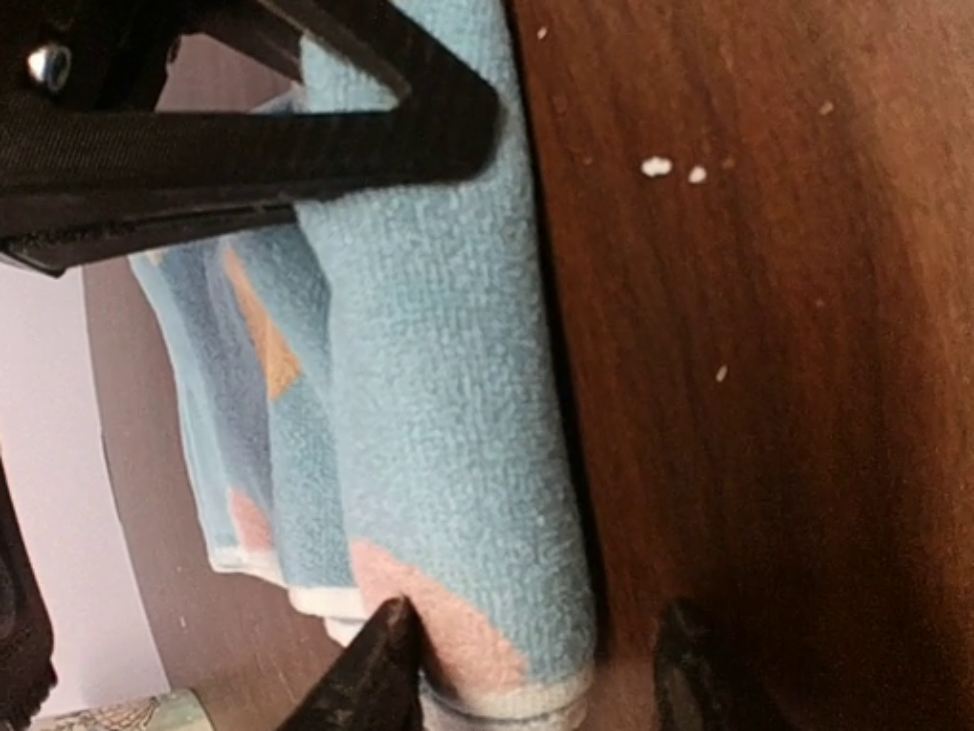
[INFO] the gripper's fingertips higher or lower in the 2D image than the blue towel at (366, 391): lower
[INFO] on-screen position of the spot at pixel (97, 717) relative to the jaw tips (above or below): below
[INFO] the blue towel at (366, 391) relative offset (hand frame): left: 2.6 cm, up: 3.4 cm, forward: 1.7 cm
